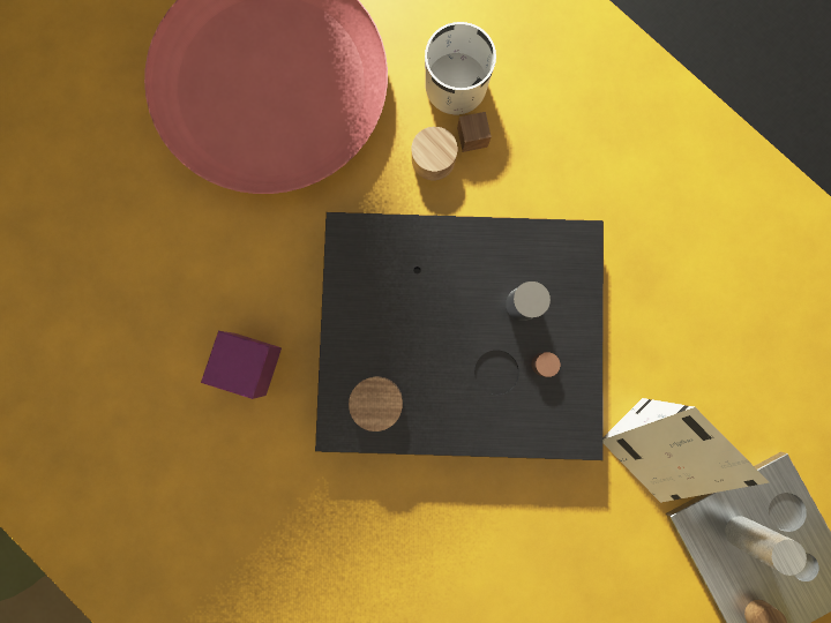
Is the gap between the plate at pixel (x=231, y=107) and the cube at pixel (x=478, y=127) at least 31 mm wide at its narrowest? yes
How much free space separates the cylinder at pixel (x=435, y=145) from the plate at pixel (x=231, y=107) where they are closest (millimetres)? 32 mm
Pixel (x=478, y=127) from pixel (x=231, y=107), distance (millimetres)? 200 mm
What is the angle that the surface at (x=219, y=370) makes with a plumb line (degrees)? 90 deg
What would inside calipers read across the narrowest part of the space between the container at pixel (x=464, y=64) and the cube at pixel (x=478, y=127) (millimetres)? 10 mm
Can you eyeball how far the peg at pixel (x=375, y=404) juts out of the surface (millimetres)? 18 mm
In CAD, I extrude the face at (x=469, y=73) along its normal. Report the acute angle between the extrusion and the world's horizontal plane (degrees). 90 deg
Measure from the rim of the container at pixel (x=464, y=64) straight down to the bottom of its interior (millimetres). 38 mm
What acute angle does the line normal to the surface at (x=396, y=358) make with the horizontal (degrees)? 90 deg
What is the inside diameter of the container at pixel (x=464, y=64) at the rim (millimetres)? 50 mm
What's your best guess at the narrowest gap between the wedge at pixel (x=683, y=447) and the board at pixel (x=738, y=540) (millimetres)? 9 mm
